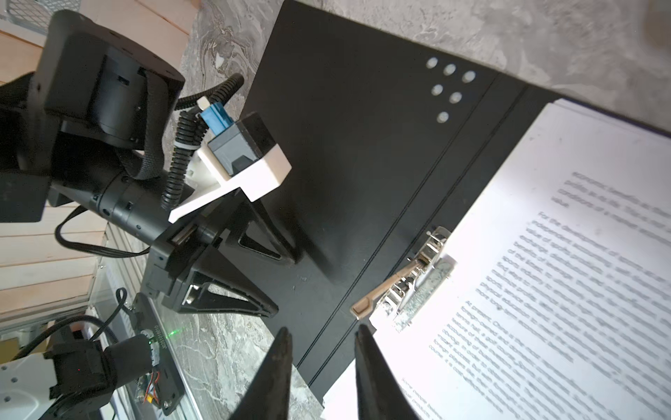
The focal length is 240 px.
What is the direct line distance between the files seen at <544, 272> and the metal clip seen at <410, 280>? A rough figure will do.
about 0.08 meters
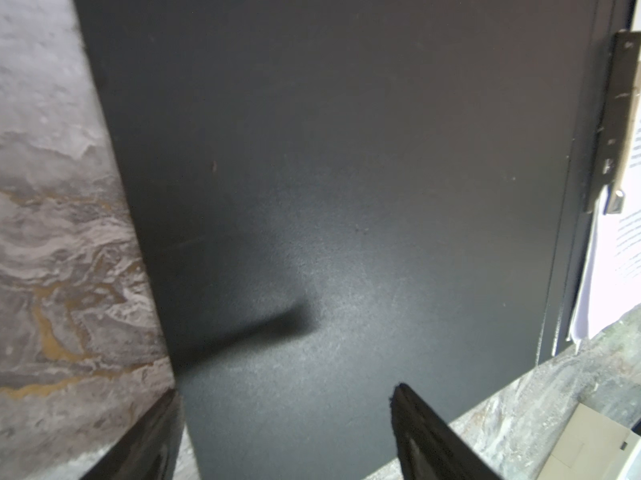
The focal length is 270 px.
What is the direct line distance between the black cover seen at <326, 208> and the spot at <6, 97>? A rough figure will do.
about 0.09 meters
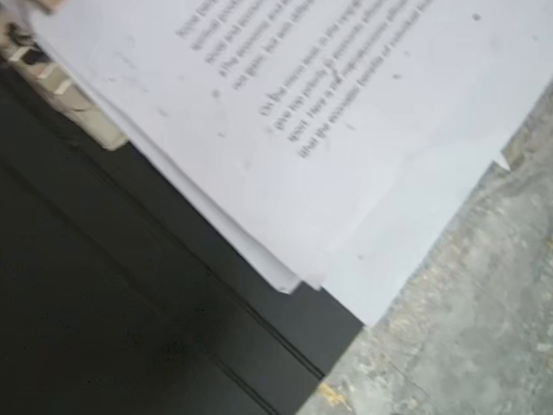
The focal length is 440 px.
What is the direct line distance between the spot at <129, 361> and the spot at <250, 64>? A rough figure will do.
about 0.11 meters
